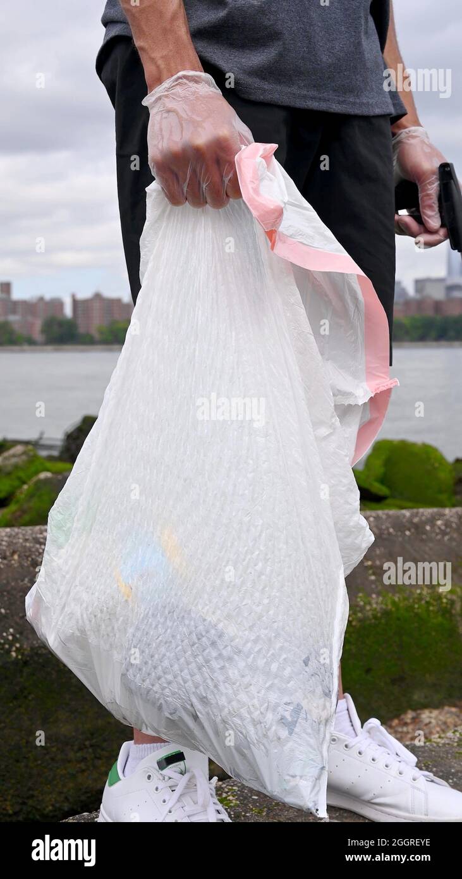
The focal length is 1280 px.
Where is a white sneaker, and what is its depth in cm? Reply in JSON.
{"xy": [162, 789], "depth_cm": 158.8}
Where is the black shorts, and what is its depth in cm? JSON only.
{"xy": [302, 150], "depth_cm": 169.5}
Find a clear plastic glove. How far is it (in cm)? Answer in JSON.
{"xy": [194, 141], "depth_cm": 145.0}
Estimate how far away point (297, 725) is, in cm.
142.5
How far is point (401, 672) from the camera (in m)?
2.31
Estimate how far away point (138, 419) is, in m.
1.49
